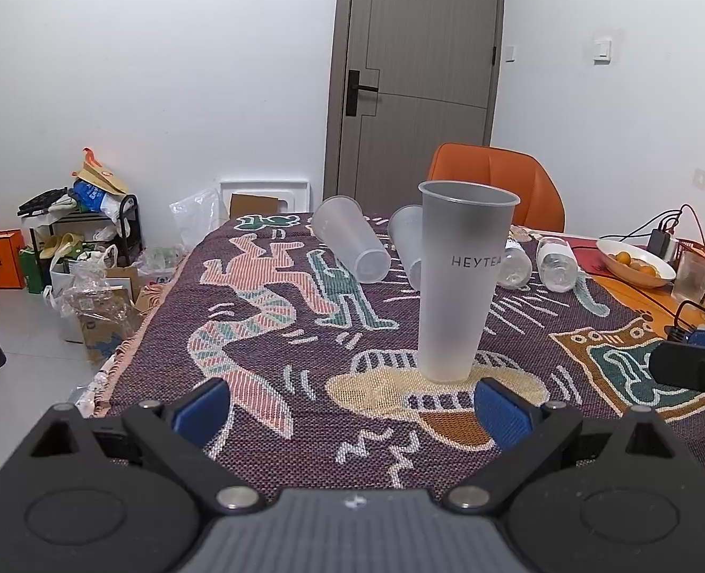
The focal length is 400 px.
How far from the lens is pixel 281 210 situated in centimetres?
188.9

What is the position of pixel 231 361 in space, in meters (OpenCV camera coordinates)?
(-0.116, 0.071, 0.362)

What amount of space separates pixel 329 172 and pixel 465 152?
94.5 centimetres

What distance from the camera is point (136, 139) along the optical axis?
1.647 m

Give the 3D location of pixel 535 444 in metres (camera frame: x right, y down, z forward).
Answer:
(0.039, 0.034, 0.074)

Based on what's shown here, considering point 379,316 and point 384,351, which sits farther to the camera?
point 379,316

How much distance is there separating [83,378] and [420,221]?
1384 mm

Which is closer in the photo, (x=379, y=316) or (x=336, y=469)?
(x=336, y=469)

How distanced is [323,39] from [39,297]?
1994 millimetres

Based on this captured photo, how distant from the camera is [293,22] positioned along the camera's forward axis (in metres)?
1.526

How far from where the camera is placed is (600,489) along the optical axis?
0.053 m

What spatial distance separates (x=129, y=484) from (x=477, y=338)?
326 mm

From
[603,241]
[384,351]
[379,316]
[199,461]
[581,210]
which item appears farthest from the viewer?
[581,210]

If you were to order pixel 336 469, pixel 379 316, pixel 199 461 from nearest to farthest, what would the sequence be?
pixel 199 461, pixel 336 469, pixel 379 316

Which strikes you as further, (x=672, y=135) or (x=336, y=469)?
(x=672, y=135)

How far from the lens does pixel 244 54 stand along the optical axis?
1564 mm

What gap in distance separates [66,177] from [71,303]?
1.006 metres

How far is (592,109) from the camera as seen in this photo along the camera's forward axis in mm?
1121

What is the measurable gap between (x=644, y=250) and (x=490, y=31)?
5.036 ft

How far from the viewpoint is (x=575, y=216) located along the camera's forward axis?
1.295 metres

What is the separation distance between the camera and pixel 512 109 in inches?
64.94

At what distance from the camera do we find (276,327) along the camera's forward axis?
419 mm

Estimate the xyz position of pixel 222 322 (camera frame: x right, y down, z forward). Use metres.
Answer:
(-0.145, 0.040, 0.423)
